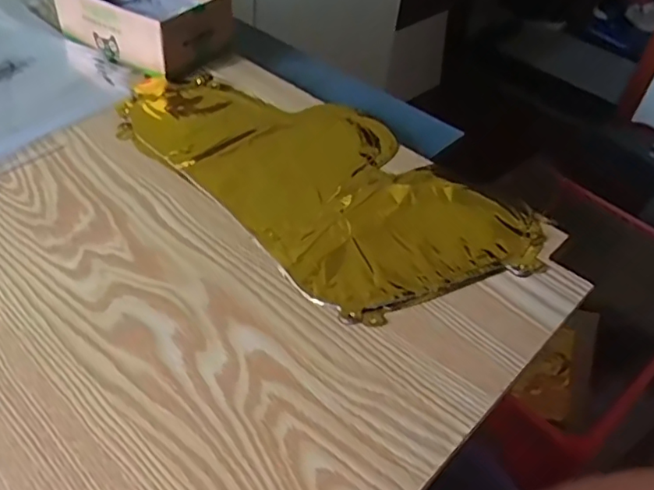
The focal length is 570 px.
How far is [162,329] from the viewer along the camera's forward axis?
1.357ft

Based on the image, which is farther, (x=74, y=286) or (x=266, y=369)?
(x=74, y=286)

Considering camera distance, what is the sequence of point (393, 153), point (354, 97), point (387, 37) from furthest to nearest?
point (387, 37), point (354, 97), point (393, 153)

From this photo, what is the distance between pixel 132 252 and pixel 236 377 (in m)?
0.152

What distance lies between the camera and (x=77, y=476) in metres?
0.332

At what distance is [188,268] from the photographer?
0.456 m

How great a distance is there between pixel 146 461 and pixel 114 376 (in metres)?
0.068

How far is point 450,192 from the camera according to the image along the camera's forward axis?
1.788ft

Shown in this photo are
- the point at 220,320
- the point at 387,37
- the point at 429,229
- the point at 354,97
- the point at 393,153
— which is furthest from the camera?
the point at 387,37

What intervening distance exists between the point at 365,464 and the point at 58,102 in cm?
50.8

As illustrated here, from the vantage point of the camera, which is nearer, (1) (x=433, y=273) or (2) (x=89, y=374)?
(2) (x=89, y=374)

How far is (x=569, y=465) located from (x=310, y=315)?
0.426m

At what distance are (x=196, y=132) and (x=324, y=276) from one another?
244mm

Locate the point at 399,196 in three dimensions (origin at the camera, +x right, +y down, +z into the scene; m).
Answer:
(0.067, -0.045, 0.534)

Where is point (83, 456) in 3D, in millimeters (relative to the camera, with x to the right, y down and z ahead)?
(-148, 129, 341)

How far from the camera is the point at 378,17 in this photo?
1.447 metres

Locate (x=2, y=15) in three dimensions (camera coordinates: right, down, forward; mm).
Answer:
(-423, -300, 733)

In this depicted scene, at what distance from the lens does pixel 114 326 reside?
0.412 meters

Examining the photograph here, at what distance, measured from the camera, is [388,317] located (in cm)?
43.7

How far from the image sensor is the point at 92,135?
1.910 feet

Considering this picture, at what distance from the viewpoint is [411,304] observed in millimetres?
450

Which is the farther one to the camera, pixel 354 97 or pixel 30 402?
pixel 354 97

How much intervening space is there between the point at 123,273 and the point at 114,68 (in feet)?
1.134
